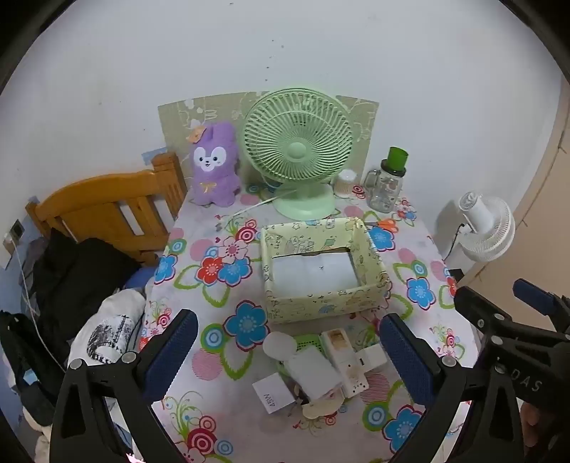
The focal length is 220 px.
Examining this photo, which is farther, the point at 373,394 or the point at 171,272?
the point at 171,272

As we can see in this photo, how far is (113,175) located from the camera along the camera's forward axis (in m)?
0.515

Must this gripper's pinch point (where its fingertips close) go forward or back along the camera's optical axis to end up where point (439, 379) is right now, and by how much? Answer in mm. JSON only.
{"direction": "back", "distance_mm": 75}

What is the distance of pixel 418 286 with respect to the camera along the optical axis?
1.403ft

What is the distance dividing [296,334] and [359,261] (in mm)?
185

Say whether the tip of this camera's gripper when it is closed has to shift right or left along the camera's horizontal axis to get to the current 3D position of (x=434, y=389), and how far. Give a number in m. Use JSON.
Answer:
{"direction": "right", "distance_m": 0.054}

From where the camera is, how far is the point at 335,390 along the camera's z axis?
10.57 inches

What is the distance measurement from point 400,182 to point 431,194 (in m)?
0.347

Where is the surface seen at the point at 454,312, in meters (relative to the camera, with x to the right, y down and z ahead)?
(0.383, 0.148, 0.378)

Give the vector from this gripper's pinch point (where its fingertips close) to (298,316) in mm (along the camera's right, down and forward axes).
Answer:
(18, 76, 216)

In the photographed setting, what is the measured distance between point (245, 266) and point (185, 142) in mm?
398

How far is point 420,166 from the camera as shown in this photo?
61.9 centimetres

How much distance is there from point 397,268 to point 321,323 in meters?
0.226

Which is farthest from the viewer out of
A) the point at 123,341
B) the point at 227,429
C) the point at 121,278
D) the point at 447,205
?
the point at 447,205

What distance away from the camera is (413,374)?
69 mm

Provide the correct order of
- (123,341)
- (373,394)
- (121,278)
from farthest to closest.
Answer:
(121,278)
(123,341)
(373,394)

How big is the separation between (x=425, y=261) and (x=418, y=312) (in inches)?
5.97

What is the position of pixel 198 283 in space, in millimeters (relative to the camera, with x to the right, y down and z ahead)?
(-182, 72, 422)

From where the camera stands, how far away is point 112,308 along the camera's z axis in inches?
19.60

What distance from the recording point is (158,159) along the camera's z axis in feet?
1.627

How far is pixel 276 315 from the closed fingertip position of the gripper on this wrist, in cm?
22.0

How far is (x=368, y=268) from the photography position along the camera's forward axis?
1.254 ft

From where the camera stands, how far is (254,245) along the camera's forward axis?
49.1 centimetres

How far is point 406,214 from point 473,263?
109.3cm

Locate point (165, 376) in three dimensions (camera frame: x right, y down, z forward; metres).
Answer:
(-0.052, 0.055, 0.071)

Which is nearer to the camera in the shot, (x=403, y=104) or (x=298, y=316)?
(x=298, y=316)

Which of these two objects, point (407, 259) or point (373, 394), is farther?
point (407, 259)
